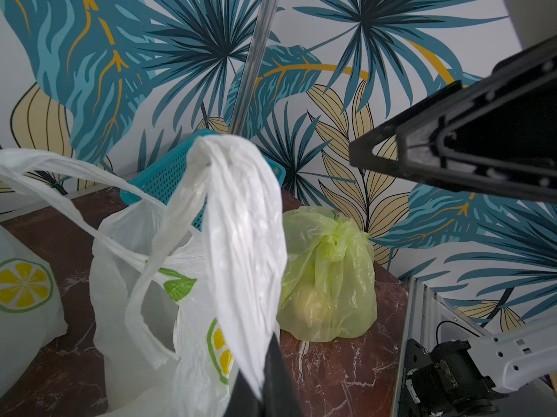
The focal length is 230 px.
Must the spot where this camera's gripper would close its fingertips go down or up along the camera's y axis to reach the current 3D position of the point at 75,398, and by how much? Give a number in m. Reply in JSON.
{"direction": "down", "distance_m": 0.175}

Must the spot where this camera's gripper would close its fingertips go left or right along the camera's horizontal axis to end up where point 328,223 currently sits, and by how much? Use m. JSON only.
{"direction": "right", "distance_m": 0.095}

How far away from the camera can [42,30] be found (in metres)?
0.319

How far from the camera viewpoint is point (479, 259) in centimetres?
63.4

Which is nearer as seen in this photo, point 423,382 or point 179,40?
point 423,382

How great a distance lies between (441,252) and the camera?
671mm

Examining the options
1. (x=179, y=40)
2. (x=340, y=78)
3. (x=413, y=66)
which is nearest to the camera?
(x=179, y=40)

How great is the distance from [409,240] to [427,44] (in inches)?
17.88

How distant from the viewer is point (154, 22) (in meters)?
0.444

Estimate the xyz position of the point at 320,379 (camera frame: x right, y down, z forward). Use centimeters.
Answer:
(7.2, 28.4, 42.1)

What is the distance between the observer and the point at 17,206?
16.10 inches

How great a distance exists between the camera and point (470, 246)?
633 millimetres

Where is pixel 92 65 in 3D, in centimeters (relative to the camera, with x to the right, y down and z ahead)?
(-33.6, -24.1, 39.5)

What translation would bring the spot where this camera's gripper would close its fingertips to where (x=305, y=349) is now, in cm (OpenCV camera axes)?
(5.6, 20.0, 35.1)

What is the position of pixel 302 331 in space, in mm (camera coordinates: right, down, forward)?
(41, 209, 429)

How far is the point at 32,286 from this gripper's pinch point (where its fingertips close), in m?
0.352

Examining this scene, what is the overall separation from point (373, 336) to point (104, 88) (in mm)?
736

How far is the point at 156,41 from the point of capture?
466 mm

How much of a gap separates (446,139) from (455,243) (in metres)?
0.683

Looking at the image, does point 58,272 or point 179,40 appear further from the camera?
point 179,40

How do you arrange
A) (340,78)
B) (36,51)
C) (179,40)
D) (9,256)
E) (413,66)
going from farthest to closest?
1. (340,78)
2. (413,66)
3. (179,40)
4. (36,51)
5. (9,256)

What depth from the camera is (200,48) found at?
1.850 ft

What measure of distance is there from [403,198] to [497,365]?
38.5cm

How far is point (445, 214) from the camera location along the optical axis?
630mm

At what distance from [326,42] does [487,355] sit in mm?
684

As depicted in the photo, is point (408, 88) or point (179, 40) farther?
point (408, 88)
